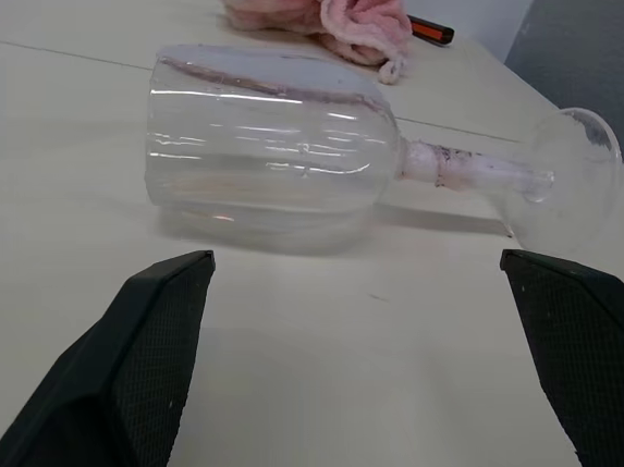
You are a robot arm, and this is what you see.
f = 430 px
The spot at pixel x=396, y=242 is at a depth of eight inches.
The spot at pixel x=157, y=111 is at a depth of six inches.
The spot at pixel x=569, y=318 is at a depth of three inches.
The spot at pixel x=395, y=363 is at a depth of six inches.
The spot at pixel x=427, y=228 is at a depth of nine inches.
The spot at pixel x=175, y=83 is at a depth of six inches.
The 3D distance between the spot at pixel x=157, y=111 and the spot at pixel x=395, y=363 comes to five inches.
